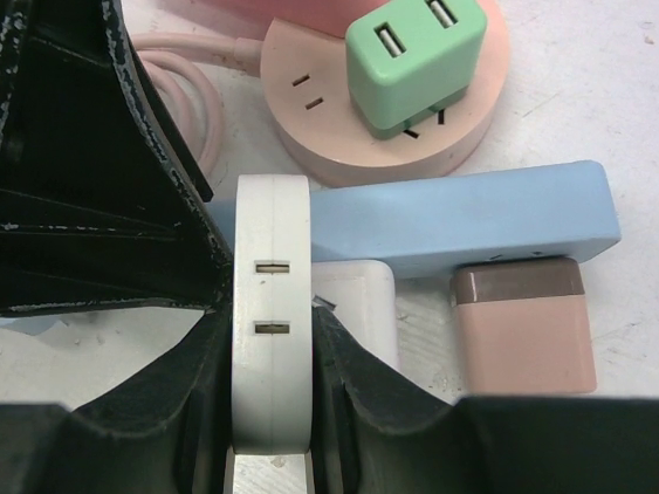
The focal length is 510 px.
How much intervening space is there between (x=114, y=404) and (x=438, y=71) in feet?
0.458

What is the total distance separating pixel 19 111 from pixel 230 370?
2.85 inches

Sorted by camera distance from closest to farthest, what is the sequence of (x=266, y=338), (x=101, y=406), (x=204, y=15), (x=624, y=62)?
(x=101, y=406) → (x=266, y=338) → (x=624, y=62) → (x=204, y=15)

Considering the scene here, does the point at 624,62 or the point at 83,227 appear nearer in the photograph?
the point at 83,227

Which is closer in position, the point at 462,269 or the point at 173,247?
the point at 173,247

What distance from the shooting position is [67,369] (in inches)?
8.65

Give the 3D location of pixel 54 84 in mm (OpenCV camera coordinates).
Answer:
(-59, -35, 104)

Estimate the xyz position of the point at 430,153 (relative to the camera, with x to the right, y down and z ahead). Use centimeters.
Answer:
(3.8, -3.5, 19.8)

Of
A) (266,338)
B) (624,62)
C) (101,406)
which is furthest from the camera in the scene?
(624,62)

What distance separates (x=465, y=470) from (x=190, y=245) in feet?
0.385

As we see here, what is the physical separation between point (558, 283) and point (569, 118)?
90mm

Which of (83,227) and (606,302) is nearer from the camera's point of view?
(83,227)

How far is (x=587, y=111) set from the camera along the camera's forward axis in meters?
0.229

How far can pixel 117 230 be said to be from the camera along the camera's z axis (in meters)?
0.129

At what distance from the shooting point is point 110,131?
4.54 inches

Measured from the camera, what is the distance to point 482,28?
6.23 inches

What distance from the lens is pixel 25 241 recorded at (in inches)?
4.74

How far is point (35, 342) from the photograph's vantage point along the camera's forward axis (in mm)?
224

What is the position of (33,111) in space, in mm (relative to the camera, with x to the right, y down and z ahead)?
(-65, -30, 105)

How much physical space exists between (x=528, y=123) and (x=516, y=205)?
7.7 cm

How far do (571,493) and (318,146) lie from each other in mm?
181

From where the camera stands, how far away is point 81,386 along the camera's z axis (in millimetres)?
217

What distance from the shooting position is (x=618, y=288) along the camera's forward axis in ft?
0.692
